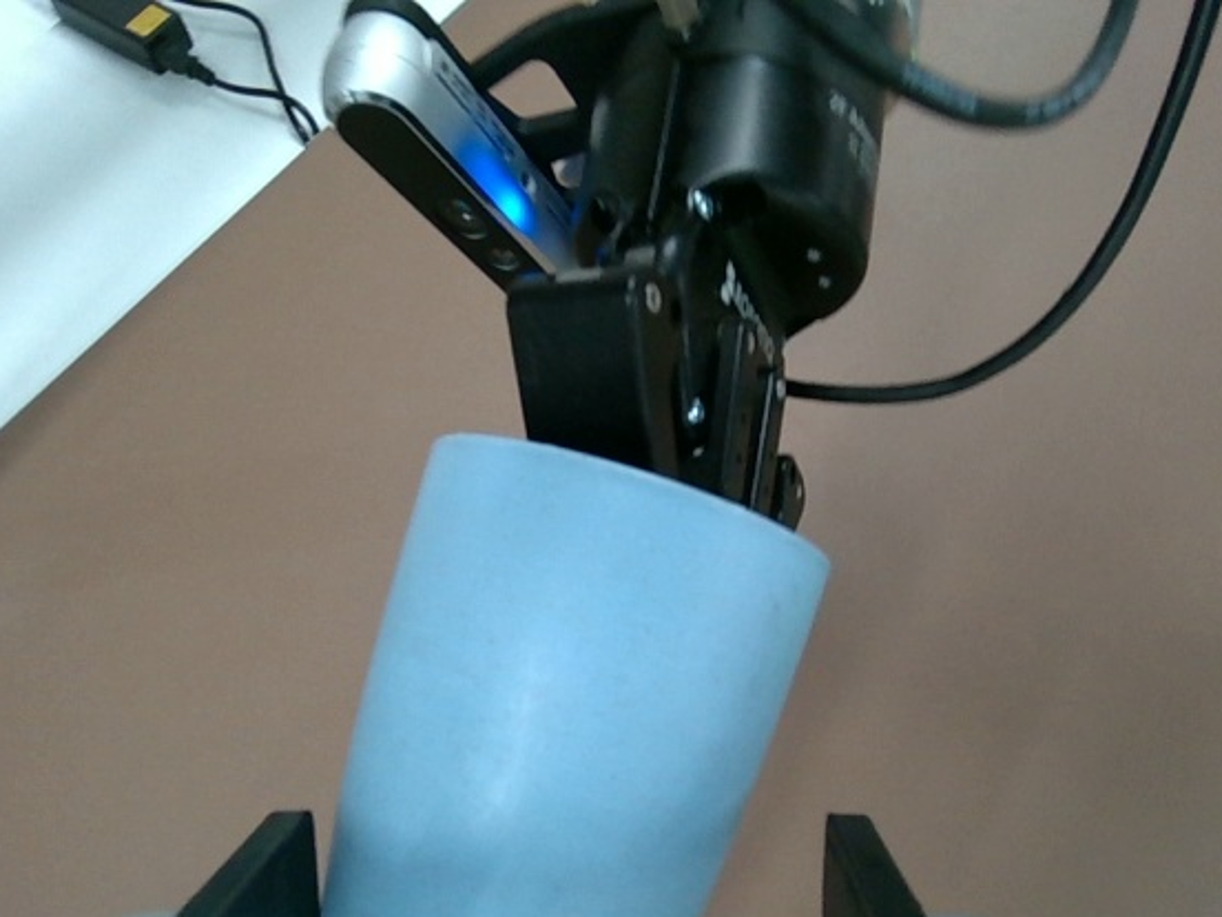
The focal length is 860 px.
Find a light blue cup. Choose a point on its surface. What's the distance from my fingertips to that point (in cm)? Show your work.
Where the fingertips would meet: at (570, 865), depth ≈ 16.4 cm
Light blue cup: at (596, 630), depth ≈ 12.4 cm
Ahead = object depth - fingertip depth = 12.4 - 16.4 = -4.0 cm
Right of the fingertips ≈ 0.6 cm
Down from the fingertips ≈ -4.9 cm
Total distance = sqrt(ahead^2 + right^2 + down^2) = sqrt((-4.0)^2 + 0.6^2 + (-4.9)^2) = 6.4 cm
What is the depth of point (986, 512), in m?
0.586
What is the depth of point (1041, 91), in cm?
72.6
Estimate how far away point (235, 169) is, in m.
0.666
